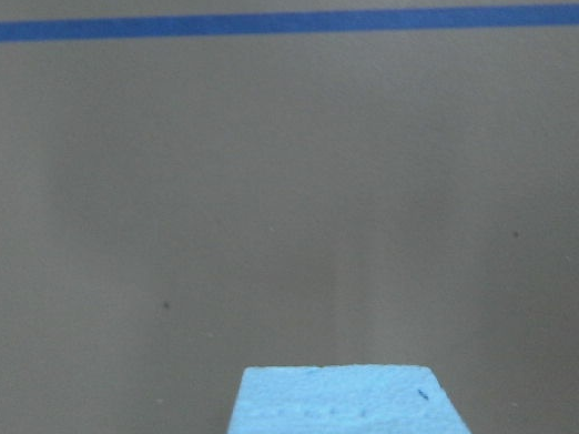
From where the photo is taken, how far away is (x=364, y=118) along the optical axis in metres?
0.249

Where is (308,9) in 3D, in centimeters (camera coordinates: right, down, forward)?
(1.0, -10.2, 24.9)

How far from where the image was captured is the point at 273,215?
0.827 ft

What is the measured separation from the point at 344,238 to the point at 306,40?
0.099 metres

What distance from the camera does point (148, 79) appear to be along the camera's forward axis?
254 mm

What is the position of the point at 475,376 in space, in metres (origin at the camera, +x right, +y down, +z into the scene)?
(0.090, 0.077, 0.249)

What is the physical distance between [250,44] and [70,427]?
211 mm

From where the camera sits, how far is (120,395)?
259 millimetres

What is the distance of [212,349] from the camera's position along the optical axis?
25.5 centimetres

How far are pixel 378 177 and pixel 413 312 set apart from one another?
0.223 feet

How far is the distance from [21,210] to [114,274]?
0.058 meters

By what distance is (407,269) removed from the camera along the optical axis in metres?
0.250

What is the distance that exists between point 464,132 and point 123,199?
17.1 cm

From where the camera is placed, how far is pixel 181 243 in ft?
0.837

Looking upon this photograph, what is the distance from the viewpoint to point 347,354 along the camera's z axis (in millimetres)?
252

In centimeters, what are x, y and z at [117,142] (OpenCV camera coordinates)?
(-8.6, -3.7, 25.6)

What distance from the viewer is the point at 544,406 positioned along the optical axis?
0.816 ft

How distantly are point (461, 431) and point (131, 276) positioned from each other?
18.0 cm
